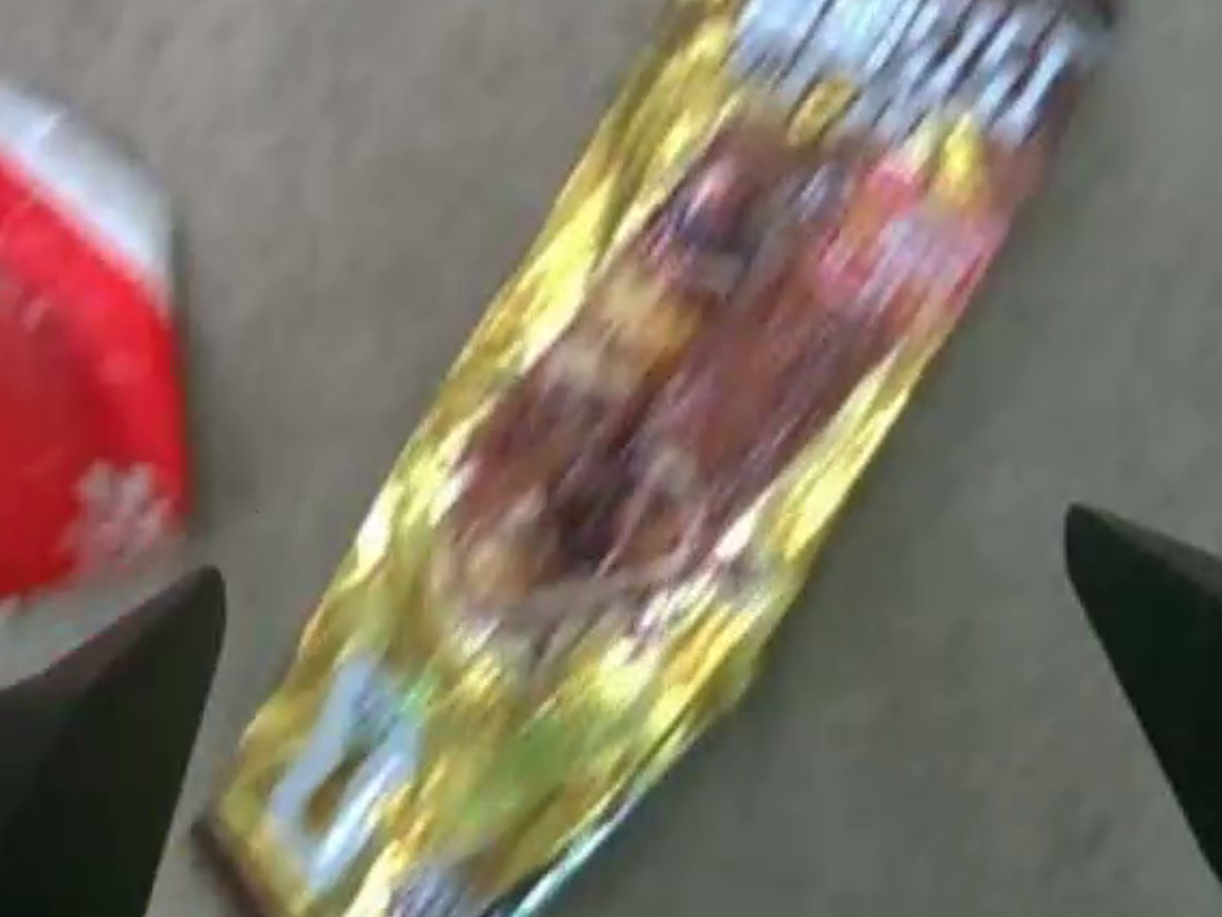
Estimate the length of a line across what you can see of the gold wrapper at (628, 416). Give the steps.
Actual size ≈ 7.1 cm
Edges: (475, 328), (826, 531)
Size in the image = √((826 − 475)² + (531 − 328)²) = 405 px
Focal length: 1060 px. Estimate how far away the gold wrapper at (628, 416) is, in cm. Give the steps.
Distance from the camera = focal length × actual size / size in the image = 1060 × 7.1 / 405 = 18.6 cm
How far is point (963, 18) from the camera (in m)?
0.18
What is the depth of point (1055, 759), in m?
0.17
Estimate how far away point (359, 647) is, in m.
0.20
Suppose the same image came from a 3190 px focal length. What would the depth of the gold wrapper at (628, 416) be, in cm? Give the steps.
Distance from the camera = focal length × actual size / size in the image = 3190 × 7.1 / 405 = 55.9 cm
